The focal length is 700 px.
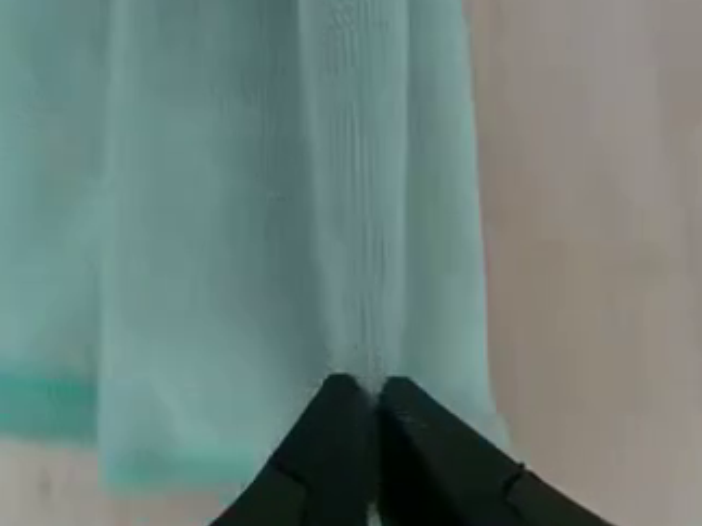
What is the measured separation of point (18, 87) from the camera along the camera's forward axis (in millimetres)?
168

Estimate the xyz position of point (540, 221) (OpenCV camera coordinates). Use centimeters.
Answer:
(4.6, -1.0, 17.7)

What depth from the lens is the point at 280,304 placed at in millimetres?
155

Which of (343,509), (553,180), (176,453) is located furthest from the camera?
(553,180)

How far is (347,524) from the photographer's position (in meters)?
0.06

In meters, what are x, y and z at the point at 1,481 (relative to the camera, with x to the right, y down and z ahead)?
(-0.083, 0.052, 0.157)

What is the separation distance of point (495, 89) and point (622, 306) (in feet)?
0.20

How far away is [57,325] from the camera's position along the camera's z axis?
0.16 meters

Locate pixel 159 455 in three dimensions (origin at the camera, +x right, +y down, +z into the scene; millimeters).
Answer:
(-44, 44, 156)

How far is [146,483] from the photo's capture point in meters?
0.16

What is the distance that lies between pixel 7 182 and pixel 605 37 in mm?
153

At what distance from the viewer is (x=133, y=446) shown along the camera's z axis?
156 millimetres

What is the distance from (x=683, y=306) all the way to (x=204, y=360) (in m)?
0.12

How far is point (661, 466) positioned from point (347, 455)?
124mm

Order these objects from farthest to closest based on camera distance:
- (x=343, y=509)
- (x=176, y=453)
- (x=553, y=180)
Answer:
(x=553, y=180), (x=176, y=453), (x=343, y=509)

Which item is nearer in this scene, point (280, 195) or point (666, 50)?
point (280, 195)

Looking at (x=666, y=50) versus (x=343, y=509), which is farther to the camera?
(x=666, y=50)

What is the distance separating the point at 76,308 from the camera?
0.530 ft

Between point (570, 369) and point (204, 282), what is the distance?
9.0 cm

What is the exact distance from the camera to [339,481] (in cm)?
6.9

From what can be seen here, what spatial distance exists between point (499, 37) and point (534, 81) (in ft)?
0.05

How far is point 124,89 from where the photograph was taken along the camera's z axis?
167 mm

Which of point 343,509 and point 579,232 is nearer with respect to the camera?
point 343,509
